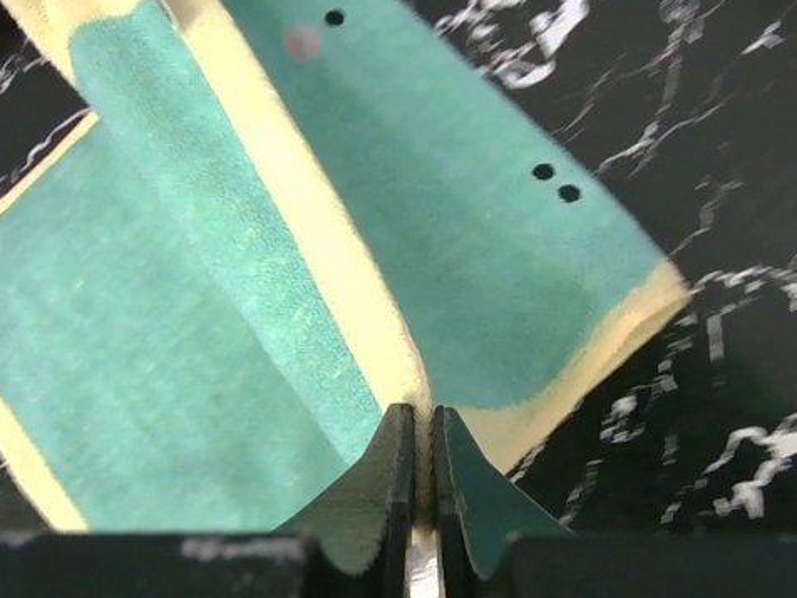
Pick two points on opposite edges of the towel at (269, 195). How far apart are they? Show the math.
True span ≈ 27.2 cm
Edges: (0, 450), (437, 37)
Span in the image = sqrt((437 - 0)^2 + (450 - 37)^2) = 601 px
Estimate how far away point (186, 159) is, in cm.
19.4
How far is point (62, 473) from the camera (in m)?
0.29
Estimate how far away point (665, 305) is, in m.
0.26
